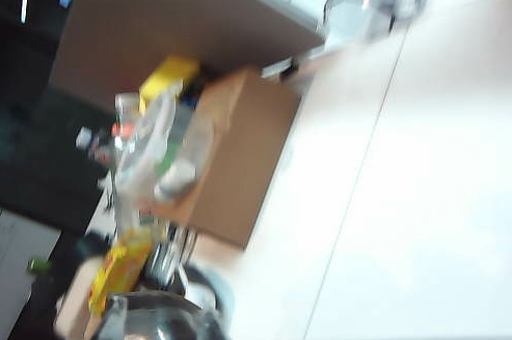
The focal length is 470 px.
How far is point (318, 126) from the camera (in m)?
0.60
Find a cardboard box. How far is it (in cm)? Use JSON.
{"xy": [251, 109], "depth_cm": 64.0}
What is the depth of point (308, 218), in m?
0.53
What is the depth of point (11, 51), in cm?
309.6
